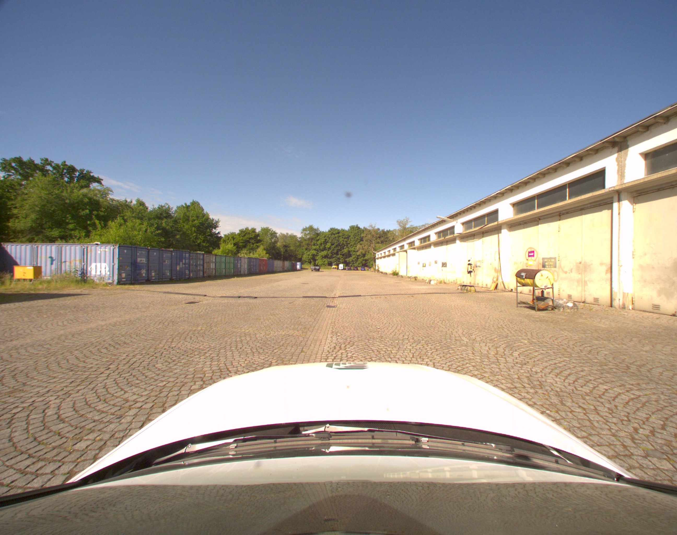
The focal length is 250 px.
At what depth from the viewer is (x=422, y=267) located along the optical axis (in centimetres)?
3016

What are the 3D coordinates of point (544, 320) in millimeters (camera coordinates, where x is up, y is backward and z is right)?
(-1412, -6680, 5299)

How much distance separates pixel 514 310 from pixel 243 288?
15598mm

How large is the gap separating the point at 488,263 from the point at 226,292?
16.3m

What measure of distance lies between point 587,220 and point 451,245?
1255cm

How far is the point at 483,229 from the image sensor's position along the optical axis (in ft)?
54.0

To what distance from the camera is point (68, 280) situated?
1467cm

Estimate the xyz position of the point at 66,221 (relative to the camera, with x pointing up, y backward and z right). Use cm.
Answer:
(555, -3234, -3529)

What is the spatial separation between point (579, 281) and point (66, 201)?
165 ft

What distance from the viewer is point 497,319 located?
7.00 meters

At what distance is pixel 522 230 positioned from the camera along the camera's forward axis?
1303 cm

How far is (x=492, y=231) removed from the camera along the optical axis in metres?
15.7

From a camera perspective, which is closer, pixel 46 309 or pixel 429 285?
pixel 46 309

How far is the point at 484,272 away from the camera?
1659 centimetres

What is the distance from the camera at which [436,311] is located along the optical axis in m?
8.47

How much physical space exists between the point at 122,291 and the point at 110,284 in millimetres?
3762

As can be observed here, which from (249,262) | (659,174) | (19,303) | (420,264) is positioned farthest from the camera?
(249,262)

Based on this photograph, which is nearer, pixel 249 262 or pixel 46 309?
pixel 46 309

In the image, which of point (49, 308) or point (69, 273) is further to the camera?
point (69, 273)

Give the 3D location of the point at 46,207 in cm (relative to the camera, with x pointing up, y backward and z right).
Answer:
(738, -3213, -3766)

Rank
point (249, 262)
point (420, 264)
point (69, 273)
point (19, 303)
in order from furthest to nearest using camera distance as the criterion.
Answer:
point (249, 262) → point (420, 264) → point (69, 273) → point (19, 303)

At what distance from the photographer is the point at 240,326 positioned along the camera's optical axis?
6.54m

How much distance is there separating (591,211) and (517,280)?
4095mm
